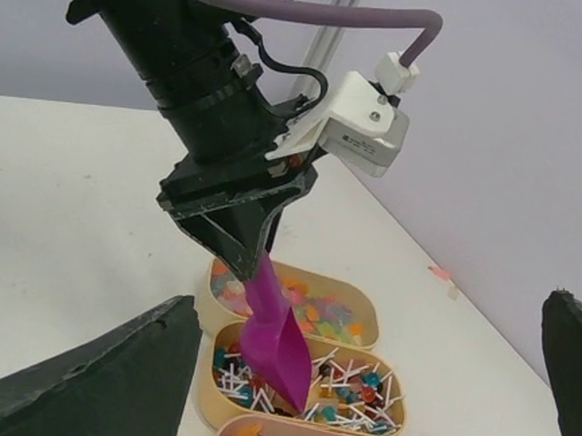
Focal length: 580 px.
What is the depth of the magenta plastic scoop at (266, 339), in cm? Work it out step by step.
Physical span ≈ 5.1 cm
Edge pixels: (241, 350), (298, 326)
Span in the image = √((298 - 241)² + (350 - 326)²) = 62 px
Distance = focal length · physical span / span in the image = 580 · 5.1 / 62 = 47.7 cm
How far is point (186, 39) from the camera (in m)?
0.31
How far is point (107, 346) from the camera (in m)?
0.10
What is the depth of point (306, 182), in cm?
33.9
